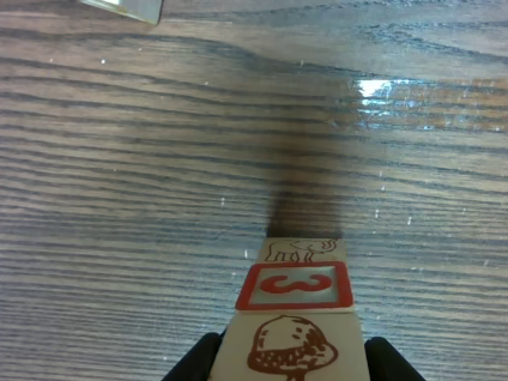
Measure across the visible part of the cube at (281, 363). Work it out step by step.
Real span: about 3.0 cm
Edges: (215, 363), (366, 363)
Span in pixels = 366 - 215 = 151 px
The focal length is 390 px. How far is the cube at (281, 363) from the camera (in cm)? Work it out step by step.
Distance from the camera = focal length * real span / span in pixels = 390 * 3.0 / 151 = 7.7 cm
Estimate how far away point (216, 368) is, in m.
0.075
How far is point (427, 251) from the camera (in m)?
0.153
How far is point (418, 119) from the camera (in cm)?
14.0
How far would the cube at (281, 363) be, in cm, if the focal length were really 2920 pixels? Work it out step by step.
Distance from the camera = focal length * real span / span in pixels = 2920 * 3.0 / 151 = 58.0 cm
